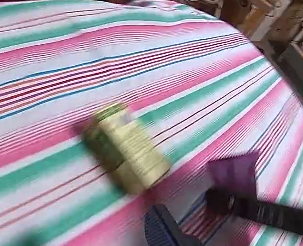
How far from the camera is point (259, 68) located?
1.758ft

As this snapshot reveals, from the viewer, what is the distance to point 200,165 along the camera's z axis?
0.280 metres

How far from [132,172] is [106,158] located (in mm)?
28

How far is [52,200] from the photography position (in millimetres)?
181

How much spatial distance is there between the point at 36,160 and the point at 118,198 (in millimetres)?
69

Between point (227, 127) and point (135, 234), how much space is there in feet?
0.639

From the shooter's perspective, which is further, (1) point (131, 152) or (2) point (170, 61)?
(2) point (170, 61)

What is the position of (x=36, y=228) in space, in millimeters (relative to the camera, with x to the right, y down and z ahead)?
(-72, 70, 163)

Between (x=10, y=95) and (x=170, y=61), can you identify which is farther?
(x=170, y=61)

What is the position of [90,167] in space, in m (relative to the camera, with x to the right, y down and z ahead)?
(-0.047, 0.035, 0.213)

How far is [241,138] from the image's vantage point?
1.150 ft

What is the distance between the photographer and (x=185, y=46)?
0.413m

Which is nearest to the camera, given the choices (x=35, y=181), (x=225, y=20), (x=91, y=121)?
(x=35, y=181)

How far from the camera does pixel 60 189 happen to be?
189 millimetres

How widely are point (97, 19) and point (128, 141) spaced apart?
0.187 metres

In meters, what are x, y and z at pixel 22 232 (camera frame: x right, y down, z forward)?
(-0.079, 0.072, 0.156)

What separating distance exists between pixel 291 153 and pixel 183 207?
0.875ft

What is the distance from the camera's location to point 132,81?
298mm

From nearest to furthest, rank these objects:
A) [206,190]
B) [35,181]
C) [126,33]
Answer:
1. [35,181]
2. [206,190]
3. [126,33]

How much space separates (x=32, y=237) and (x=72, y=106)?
0.120 metres

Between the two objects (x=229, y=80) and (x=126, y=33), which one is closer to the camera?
(x=126, y=33)

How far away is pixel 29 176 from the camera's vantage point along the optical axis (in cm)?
18.0

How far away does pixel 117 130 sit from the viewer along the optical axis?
0.694 feet
